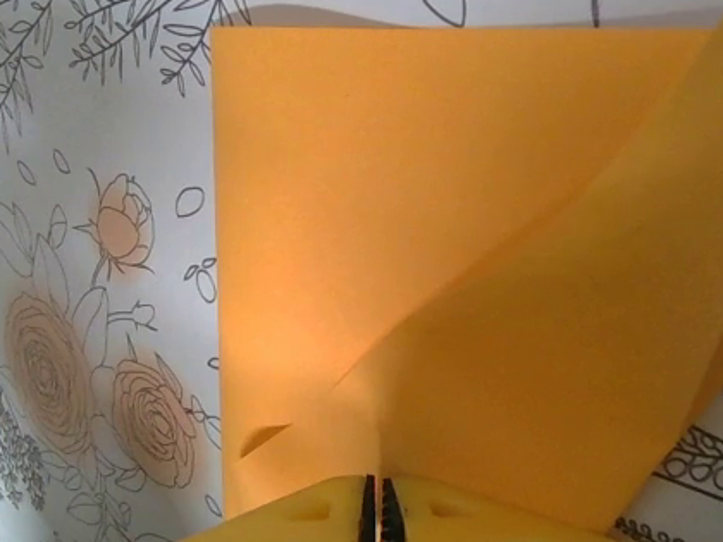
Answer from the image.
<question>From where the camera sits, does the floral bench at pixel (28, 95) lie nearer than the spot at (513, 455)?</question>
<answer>no</answer>
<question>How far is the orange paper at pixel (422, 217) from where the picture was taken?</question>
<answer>approx. 8.1 centimeters</answer>
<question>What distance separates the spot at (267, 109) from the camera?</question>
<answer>approx. 9.2 centimeters</answer>
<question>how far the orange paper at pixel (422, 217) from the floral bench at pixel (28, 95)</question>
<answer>approx. 9.6 centimeters</answer>
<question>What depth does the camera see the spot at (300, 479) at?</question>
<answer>approx. 10.9 centimeters</answer>
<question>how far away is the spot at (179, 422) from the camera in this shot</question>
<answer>approx. 12.6 centimeters</answer>
